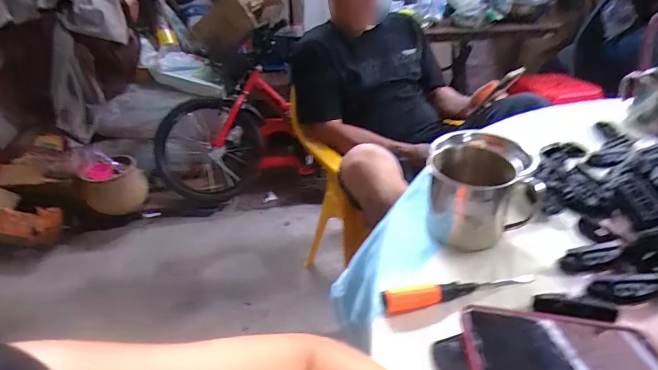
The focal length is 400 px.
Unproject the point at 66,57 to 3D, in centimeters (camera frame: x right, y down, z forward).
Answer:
(-93.5, -45.5, 141.5)

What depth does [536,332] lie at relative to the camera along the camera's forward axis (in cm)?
33.1

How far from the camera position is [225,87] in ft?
5.489

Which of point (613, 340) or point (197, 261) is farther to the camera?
point (197, 261)

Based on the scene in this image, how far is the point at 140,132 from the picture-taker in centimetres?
166.7

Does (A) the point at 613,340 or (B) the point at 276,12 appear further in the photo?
(B) the point at 276,12

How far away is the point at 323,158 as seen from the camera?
110.1 centimetres

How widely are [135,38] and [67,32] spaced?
21.3cm

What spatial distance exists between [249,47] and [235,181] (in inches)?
23.82

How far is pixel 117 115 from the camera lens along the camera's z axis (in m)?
1.656

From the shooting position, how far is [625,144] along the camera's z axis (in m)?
0.625

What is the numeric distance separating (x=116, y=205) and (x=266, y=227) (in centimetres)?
59.6

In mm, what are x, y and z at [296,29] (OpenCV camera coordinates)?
(-148, -712, 1815)

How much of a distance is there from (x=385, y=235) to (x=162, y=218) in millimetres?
1410

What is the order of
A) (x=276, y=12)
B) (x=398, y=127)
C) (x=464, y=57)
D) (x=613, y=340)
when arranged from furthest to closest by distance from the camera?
1. (x=464, y=57)
2. (x=276, y=12)
3. (x=398, y=127)
4. (x=613, y=340)

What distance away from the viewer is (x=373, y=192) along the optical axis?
837 millimetres

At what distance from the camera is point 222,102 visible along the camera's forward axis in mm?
1688

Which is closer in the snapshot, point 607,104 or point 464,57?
point 607,104

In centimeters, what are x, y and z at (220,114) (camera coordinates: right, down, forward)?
(-46.0, -30.0, 168.7)

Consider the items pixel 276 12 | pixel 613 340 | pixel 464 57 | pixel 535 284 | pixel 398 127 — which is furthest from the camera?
pixel 464 57

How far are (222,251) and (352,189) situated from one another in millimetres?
929

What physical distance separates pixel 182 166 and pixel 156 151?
0.402ft

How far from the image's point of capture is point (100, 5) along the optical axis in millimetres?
1339
